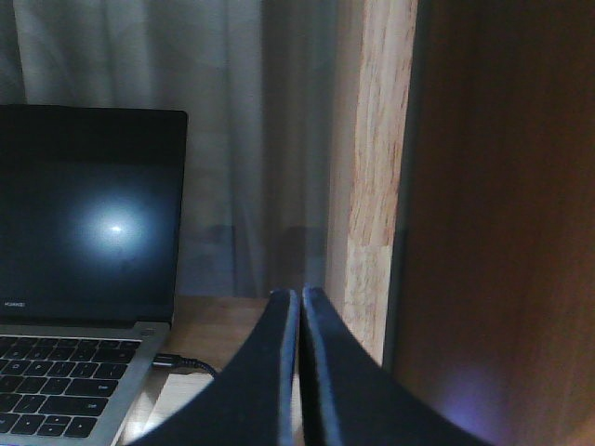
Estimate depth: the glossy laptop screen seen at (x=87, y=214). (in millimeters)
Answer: About 482 millimeters
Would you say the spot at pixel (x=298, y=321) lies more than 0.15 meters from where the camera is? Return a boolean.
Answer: False
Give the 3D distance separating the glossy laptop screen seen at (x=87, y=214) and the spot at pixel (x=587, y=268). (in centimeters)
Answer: About 44.6 centimeters
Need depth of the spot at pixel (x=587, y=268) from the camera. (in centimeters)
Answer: About 31.7 centimeters
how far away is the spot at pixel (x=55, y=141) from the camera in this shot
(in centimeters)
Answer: About 50.0 centimeters
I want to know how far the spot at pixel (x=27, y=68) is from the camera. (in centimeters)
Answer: About 58.0 centimeters
